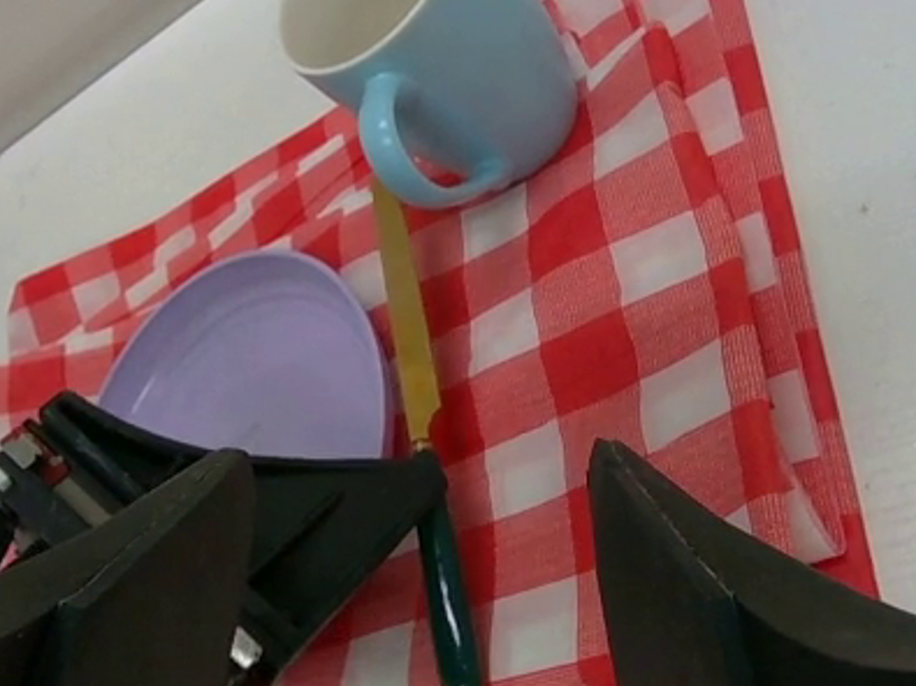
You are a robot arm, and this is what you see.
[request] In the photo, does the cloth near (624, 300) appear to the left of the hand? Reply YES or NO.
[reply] NO.
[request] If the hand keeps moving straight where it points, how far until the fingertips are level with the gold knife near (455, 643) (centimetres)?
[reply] 3.3 centimetres.
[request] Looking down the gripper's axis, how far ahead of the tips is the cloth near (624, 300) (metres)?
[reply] 0.129 metres.
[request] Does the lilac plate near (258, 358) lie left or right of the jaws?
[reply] Left.
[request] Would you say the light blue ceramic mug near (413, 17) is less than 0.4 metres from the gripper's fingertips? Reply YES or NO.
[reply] YES.
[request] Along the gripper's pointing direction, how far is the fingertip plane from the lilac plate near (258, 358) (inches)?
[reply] 7.3 inches.
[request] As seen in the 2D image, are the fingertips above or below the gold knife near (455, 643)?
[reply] Above.
